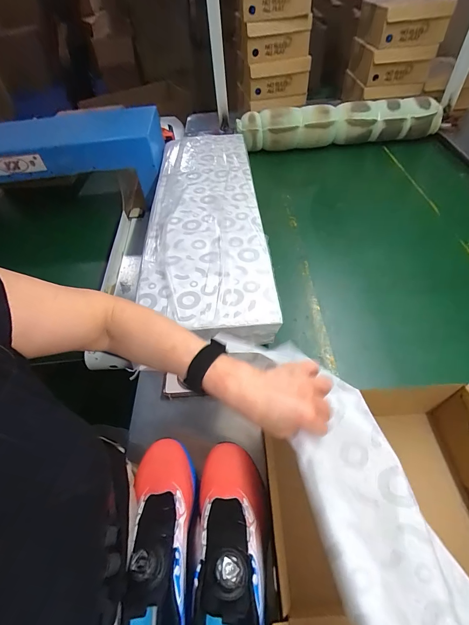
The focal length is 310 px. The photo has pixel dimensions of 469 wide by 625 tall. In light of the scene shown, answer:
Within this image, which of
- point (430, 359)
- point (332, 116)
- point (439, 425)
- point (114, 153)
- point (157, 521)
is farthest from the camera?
point (332, 116)

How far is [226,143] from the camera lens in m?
1.104

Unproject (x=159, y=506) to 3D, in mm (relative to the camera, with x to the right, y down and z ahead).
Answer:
(-98, 254, 407)

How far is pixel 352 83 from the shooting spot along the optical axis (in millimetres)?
1471

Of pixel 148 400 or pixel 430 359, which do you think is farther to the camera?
pixel 430 359

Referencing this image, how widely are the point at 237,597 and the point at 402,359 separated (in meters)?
0.629

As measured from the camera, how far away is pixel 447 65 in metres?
1.342

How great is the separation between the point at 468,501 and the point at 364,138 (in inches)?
49.04

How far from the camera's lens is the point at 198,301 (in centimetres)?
63.1

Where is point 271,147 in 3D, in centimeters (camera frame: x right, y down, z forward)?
(15.0, -66.0, 125.1)

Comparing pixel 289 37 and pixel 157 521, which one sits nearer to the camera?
pixel 157 521

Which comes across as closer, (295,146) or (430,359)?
(430,359)

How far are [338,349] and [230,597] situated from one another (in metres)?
0.603

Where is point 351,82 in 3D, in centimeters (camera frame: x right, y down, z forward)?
(55.6, -109.2, 147.9)

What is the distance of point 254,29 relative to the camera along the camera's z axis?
108.8cm

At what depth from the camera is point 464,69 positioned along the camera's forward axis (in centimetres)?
125.7

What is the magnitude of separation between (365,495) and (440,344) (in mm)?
494

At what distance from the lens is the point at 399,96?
52.25 inches

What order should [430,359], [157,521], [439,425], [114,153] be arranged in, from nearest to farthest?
1. [157,521]
2. [439,425]
3. [430,359]
4. [114,153]

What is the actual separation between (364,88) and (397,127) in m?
0.260

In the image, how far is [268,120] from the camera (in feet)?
3.939

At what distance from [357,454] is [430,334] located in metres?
0.468

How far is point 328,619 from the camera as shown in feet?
1.081
